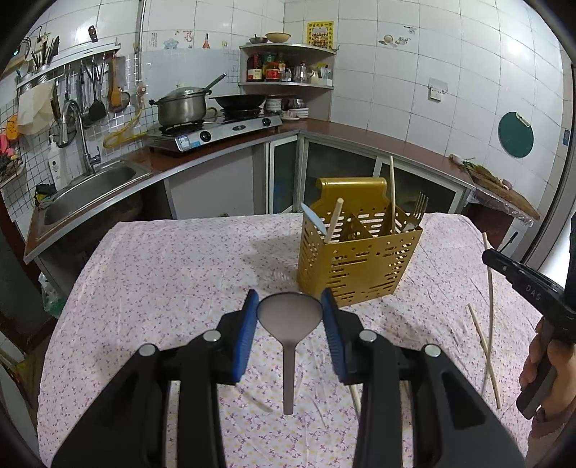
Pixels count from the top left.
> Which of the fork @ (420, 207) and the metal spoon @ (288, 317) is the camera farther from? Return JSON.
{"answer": "fork"}
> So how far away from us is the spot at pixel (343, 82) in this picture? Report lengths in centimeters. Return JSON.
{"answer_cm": 142.4}
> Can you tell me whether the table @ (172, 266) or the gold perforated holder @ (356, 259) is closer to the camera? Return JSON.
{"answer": "gold perforated holder"}
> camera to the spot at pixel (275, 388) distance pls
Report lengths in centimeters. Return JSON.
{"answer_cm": 21.5}
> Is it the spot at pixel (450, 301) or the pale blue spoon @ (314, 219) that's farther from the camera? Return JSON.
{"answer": "spot at pixel (450, 301)"}
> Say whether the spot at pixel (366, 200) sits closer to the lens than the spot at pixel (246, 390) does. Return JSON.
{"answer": false}
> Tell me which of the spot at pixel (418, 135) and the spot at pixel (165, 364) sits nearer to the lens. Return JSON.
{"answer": "spot at pixel (165, 364)"}
